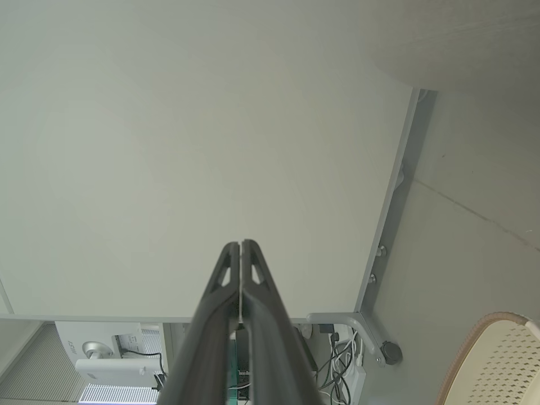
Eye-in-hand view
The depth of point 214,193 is 65.8 centimeters.
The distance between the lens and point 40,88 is 51.6 centimeters.
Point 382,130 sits 64.1 centimeters from the camera.
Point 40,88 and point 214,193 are 43.2 centimeters apart.
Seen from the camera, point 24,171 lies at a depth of 58.0 centimeters.
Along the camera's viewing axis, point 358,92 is 60.4 centimeters out.
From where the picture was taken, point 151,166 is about 61.6 centimeters away.
